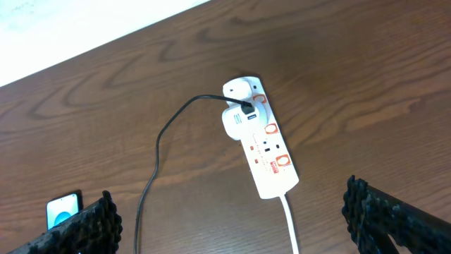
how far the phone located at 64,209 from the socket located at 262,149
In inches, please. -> 15in.
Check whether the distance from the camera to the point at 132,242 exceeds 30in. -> No.
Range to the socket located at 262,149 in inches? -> 14in.
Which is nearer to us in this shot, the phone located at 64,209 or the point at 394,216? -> The point at 394,216.
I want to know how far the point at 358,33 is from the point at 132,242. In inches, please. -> 21in.
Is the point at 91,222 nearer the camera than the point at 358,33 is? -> Yes.
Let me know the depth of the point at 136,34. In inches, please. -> 20in.
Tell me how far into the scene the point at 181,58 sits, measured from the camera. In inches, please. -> 18in.
